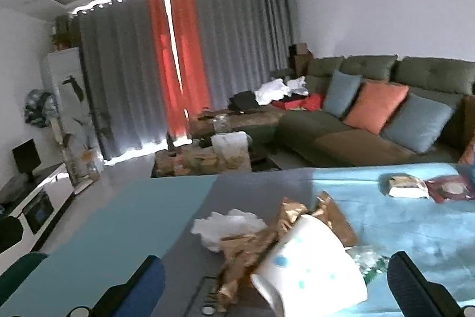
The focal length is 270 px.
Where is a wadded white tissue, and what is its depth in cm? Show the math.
Location: (228, 227)
Edges: (200, 239), (251, 213)
Size in the image = sqrt((251 - 200)**2 + (239 - 213)**2) = 57 px
Physical size ~ 6.8 cm
Depth = focal length * physical size / size in the image = 270 * 6.8 / 57 = 32.2 cm
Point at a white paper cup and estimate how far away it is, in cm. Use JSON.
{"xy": [309, 277], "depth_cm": 20.3}
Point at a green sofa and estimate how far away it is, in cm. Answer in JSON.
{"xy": [460, 129], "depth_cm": 126.1}
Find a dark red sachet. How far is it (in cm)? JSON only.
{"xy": [453, 189], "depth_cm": 34.2}
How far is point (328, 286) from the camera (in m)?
0.20
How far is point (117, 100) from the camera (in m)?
3.22
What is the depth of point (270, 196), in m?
0.40
